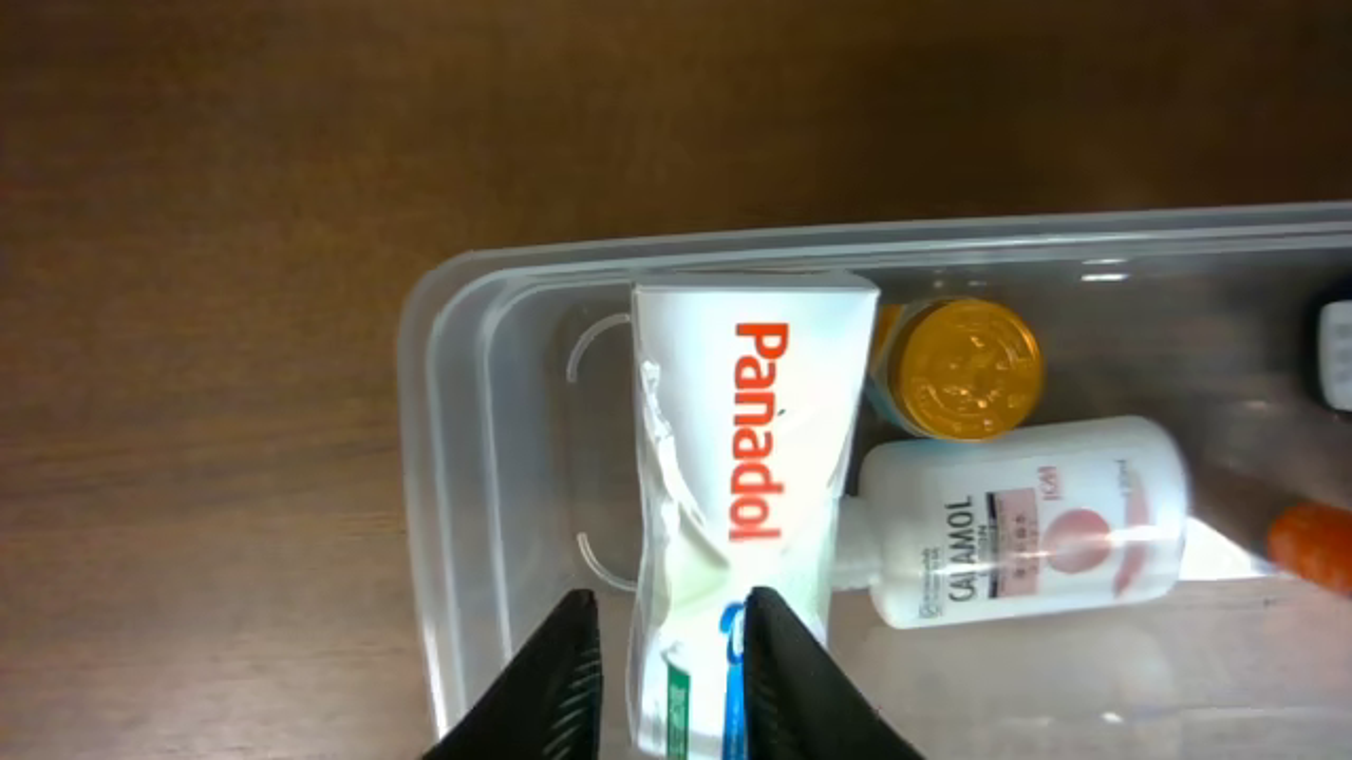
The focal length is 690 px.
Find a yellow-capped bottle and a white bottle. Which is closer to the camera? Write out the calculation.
Yellow-capped bottle: pixel (962, 364), depth ≈ 19.1 cm
White bottle: pixel (1038, 526), depth ≈ 21.5 cm
Depths: 19.1 < 21.5
Answer: yellow-capped bottle
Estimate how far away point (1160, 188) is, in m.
0.238
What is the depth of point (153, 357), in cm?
24.8
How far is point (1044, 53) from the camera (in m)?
0.234
